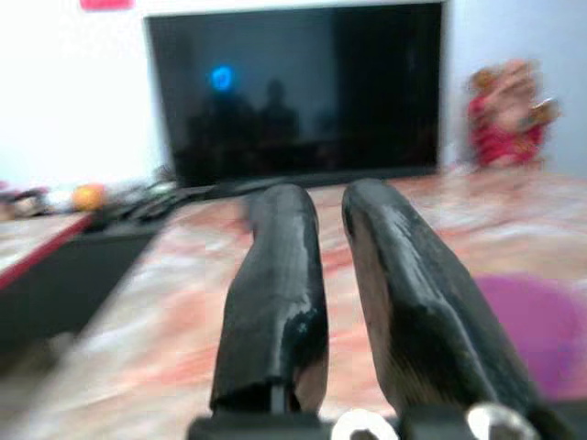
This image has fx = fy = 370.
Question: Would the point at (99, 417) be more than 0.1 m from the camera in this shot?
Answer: yes

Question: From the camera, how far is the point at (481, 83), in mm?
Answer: 1308

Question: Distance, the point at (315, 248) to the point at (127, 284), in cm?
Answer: 47.2

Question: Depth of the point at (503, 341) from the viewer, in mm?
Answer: 64

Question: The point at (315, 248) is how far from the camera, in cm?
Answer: 7.3

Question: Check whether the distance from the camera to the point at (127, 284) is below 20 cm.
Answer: no

